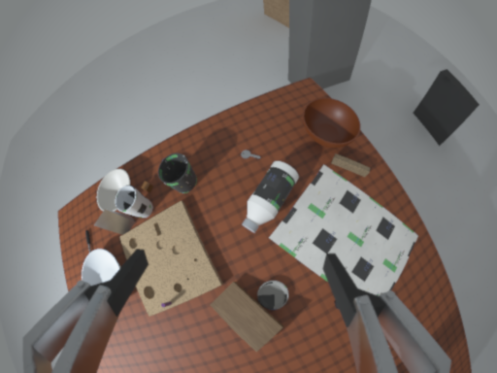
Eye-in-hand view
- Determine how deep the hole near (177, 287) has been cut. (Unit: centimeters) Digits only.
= 1.4
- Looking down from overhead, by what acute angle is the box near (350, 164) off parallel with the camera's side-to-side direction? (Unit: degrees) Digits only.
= 25
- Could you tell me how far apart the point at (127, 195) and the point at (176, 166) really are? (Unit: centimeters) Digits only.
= 13.7
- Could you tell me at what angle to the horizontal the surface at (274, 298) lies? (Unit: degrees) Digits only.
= 1
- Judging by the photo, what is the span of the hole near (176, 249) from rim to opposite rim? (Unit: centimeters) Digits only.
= 2.2
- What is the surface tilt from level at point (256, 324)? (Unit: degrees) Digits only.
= 12
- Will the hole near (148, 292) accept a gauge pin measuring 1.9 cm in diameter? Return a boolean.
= true
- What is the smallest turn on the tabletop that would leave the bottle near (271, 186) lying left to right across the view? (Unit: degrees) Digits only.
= 57
